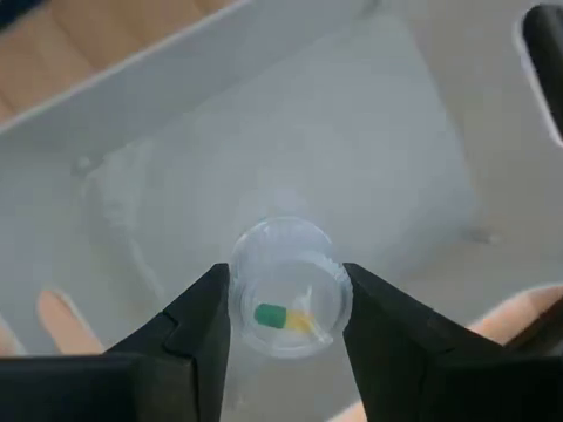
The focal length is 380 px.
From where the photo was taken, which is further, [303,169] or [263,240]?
[303,169]

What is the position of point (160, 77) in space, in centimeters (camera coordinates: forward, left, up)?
(16.3, 5.4, 5.9)

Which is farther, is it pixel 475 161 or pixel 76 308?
pixel 475 161

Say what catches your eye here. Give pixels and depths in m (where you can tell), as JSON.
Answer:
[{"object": "small clear round bottle", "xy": [287, 298]}, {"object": "translucent white bin", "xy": [387, 141], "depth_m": 0.197}]

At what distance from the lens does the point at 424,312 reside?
3.04 inches

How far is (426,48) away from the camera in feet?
0.637

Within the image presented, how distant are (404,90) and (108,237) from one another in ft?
0.528

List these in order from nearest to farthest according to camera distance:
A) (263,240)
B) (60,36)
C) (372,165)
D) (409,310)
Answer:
1. (409,310)
2. (263,240)
3. (60,36)
4. (372,165)

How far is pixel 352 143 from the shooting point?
0.193 m

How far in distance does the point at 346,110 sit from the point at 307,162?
0.032 meters

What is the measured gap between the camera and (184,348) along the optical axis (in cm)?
5.9

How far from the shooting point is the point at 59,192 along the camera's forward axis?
15.9cm

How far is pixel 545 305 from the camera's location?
9.15 inches

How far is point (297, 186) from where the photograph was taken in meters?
0.188

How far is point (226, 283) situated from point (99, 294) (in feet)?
0.357

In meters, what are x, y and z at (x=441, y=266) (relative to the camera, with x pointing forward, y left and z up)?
(0.208, -0.085, -0.030)

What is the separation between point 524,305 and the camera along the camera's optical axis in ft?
0.751
